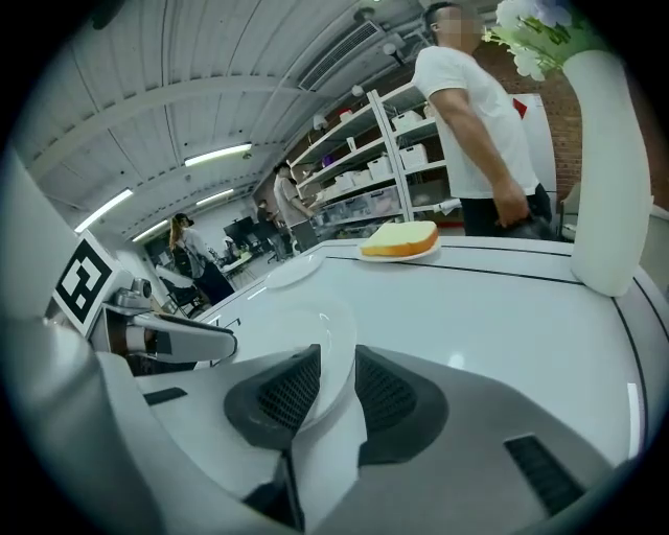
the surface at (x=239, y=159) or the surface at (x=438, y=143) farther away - The surface at (x=239, y=159)
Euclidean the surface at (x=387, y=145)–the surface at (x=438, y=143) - 0.75 m
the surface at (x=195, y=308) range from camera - 2.49 m
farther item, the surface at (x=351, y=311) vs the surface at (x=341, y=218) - The surface at (x=341, y=218)
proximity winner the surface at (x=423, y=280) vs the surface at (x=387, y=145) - The surface at (x=423, y=280)
